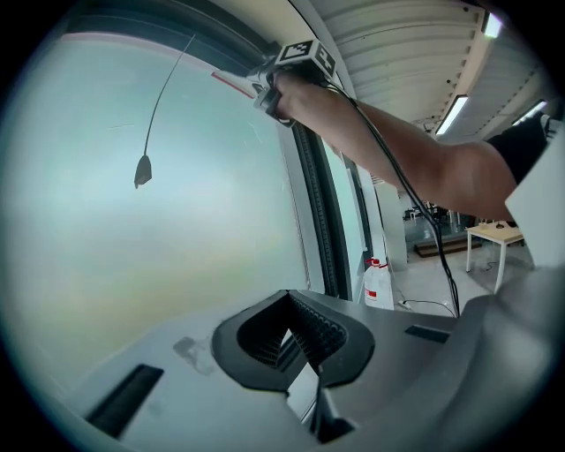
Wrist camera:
From the camera, how far is the spot at (357, 282)?
Answer: The camera is 124 centimetres from the spot at (357, 282).
Does the spot at (398, 231) lie farther from the camera than the white bottle at (376, 284)?
Answer: Yes
